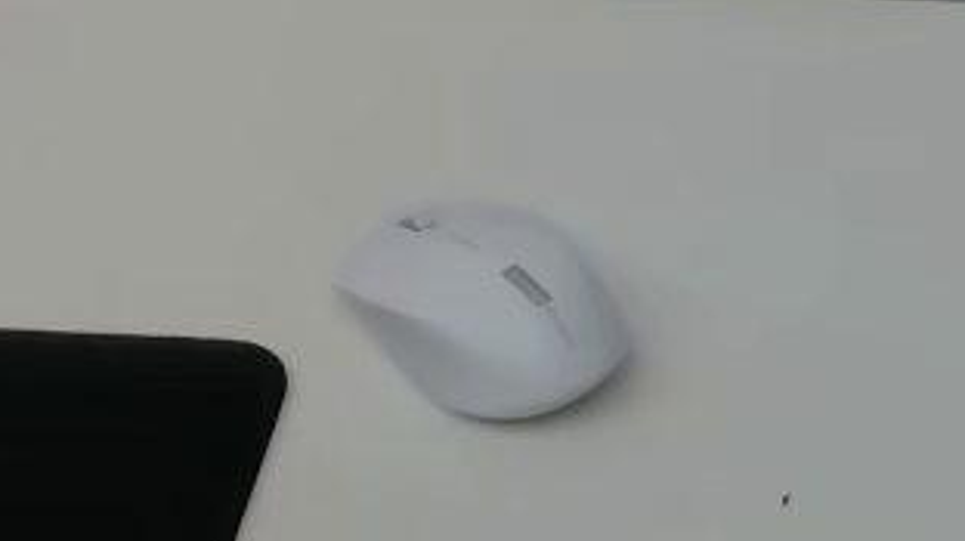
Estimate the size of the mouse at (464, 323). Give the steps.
Actual size ≈ 5.9 cm
Endpoints: (404, 370), (571, 242)
Apparent size = √((571 - 404)² + (370 - 242)²) = 210 px
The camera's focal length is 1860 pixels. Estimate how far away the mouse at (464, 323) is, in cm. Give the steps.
Distance from the camera = focal length × actual size / apparent size = 1860 × 5.9 / 210 = 52.3 cm
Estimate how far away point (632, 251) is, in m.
0.574
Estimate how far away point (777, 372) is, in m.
0.534
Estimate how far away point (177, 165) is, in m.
0.606
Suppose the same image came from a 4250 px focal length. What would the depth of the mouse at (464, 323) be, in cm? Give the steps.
Distance from the camera = focal length × actual size / apparent size = 4250 × 5.9 / 210 = 119.4 cm
